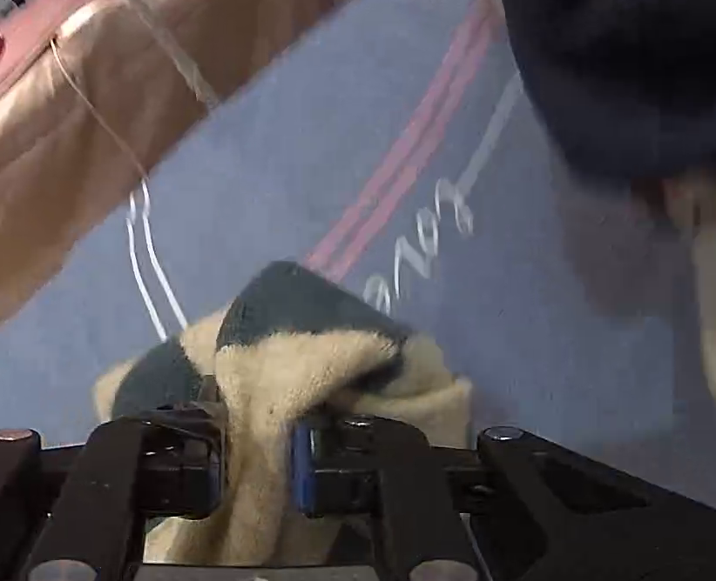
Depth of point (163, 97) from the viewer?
0.998 meters
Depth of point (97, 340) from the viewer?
0.369 meters
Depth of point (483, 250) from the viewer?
0.272 meters
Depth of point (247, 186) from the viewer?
0.382 meters
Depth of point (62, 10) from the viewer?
1.056 meters
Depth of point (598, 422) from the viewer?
0.215 meters
